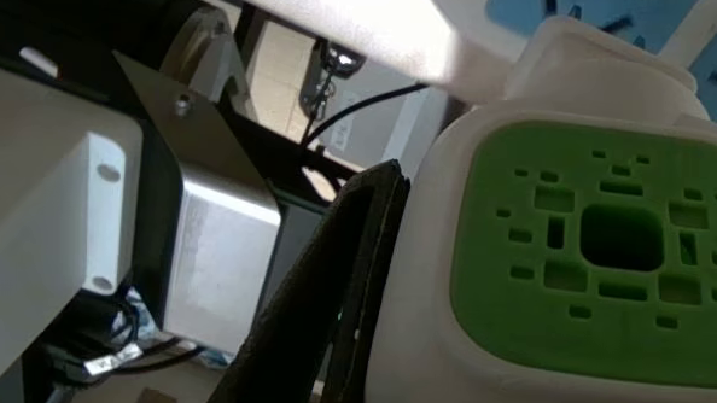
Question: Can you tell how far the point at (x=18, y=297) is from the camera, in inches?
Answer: 15.9

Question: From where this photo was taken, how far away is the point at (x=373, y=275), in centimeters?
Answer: 9.9

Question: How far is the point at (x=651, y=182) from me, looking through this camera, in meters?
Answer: 0.088

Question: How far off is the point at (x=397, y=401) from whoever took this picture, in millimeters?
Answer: 78

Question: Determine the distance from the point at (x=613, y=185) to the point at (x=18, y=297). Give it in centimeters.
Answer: 36.9

